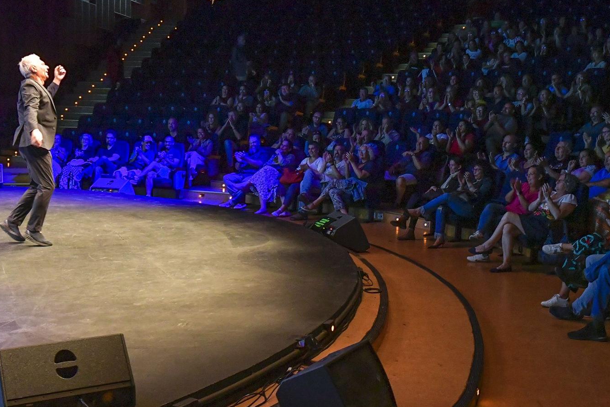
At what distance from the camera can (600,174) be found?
574 centimetres

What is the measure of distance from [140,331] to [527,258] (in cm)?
370

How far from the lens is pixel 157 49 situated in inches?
516

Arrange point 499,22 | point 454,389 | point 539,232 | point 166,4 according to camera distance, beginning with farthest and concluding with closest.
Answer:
point 166,4
point 499,22
point 539,232
point 454,389

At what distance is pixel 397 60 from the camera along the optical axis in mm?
11503

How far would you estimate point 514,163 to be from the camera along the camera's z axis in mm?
6101

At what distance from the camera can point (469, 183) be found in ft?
20.6

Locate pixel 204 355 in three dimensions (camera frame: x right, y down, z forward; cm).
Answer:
(-39, 60, 285)

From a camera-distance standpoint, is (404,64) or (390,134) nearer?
(390,134)

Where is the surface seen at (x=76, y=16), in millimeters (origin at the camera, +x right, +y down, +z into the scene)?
(-4273, -3491, 13298)

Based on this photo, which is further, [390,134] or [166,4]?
[166,4]

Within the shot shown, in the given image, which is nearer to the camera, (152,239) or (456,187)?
(152,239)

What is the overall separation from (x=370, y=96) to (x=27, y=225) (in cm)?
541

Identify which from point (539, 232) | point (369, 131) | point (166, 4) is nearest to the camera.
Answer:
point (539, 232)

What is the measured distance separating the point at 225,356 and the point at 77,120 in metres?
10.3

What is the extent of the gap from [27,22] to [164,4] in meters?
5.72

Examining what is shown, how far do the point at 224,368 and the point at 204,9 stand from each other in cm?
1222

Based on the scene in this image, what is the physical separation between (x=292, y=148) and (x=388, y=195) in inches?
47.3

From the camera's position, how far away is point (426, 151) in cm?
714

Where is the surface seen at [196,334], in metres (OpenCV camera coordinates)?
(-0.46, 0.56, 3.10)

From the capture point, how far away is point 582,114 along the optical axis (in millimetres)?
7335

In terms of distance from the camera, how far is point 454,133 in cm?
723

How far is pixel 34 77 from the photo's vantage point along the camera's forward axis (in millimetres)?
4685
